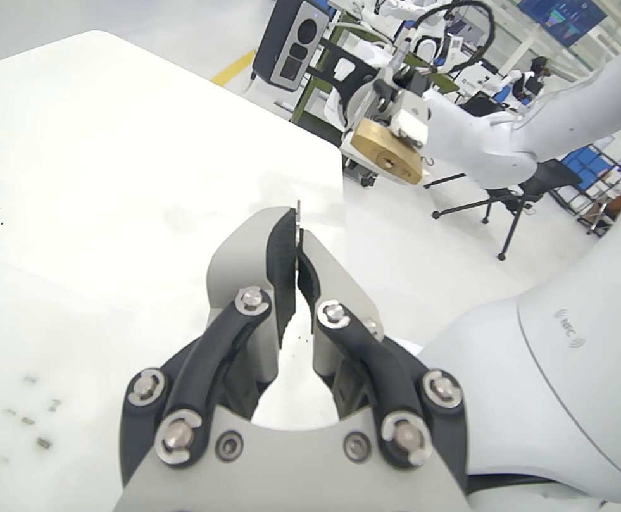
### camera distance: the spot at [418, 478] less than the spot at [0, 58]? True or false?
true

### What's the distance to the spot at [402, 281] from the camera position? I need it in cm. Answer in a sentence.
The distance from the camera to the spot at [402, 281] is 163 centimetres.

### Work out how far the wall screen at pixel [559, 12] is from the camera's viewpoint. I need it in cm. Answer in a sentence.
Relative to the camera, the wall screen at pixel [559, 12] sits at a depth of 384 centimetres.

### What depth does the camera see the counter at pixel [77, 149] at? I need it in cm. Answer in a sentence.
Looking through the camera, the counter at pixel [77, 149] is about 36 centimetres away.

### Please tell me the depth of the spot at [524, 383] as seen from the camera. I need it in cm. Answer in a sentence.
From the viewpoint of this photo, the spot at [524, 383] is 29 centimetres away.

